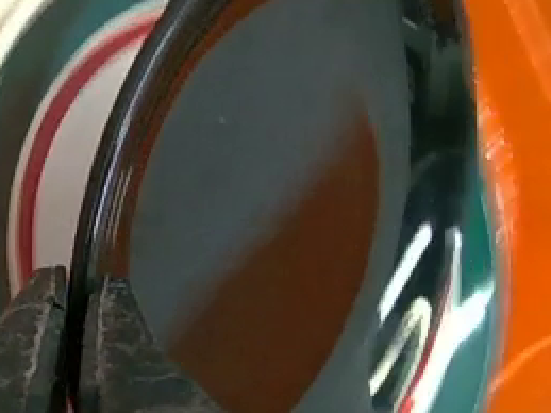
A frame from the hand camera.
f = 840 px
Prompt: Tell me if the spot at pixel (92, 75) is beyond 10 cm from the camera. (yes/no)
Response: yes

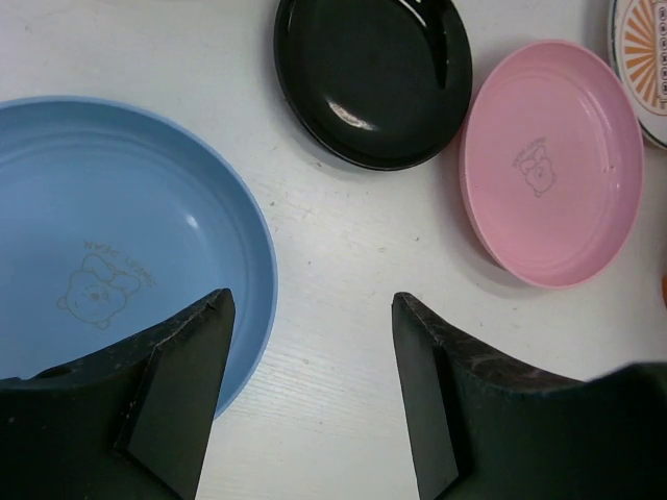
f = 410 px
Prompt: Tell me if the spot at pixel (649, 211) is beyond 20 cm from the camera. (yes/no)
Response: yes

